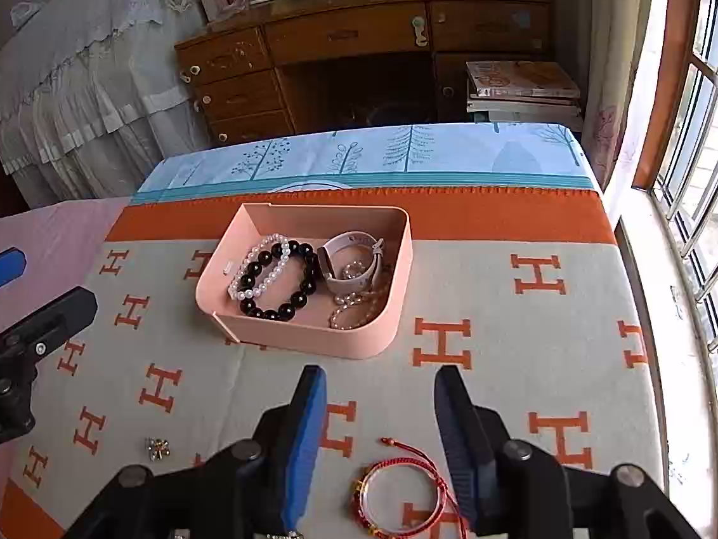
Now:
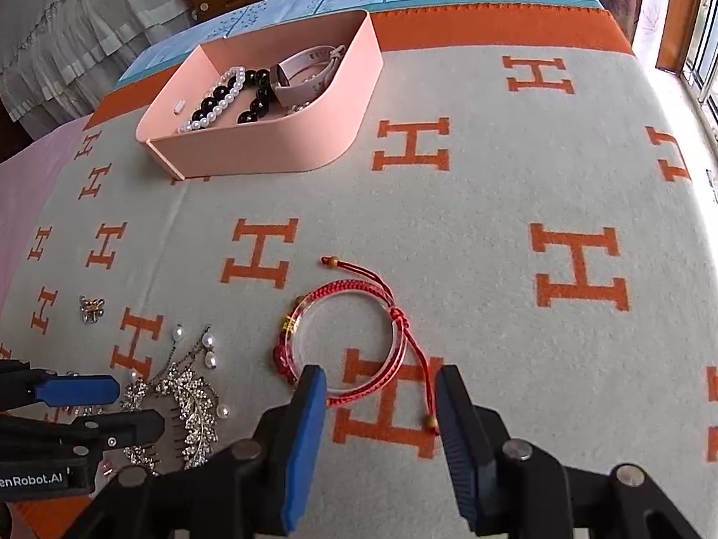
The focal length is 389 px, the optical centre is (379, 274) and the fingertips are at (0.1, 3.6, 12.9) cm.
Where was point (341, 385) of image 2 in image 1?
[401, 526]
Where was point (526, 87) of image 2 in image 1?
[529, 290]
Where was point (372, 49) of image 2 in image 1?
[408, 246]
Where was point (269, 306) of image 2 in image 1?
[339, 471]
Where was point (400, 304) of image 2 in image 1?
[441, 474]
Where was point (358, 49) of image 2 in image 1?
[402, 258]
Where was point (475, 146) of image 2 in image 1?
[490, 348]
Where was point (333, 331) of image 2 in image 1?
[393, 491]
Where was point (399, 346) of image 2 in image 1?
[442, 502]
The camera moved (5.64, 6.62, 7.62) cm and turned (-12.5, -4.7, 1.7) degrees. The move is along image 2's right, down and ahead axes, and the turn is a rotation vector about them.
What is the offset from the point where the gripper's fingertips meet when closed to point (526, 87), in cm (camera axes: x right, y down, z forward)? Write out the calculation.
In image 1: (529, 290)
Lens distortion: too large to triangulate
Depth ≈ 22.6 cm
Right of the camera ≈ 9.9 cm
Down from the camera ≈ -12.6 cm
From the fingertips = (right, down, depth) - fingertips = (9.9, -12.6, 22.6) - (0.1, 3.6, 12.9) = (9.8, -16.2, 9.7) cm
Between the fingers? no
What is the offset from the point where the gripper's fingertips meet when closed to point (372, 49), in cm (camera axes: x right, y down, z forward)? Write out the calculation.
In image 1: (408, 246)
Lens distortion: too large to triangulate
Depth ≈ 24.8 cm
Right of the camera ≈ -0.5 cm
Down from the camera ≈ -16.4 cm
From the fingertips = (right, down, depth) - fingertips = (-0.5, -16.4, 24.8) - (0.1, 3.6, 12.9) = (-0.6, -20.0, 11.9) cm
Between the fingers? no
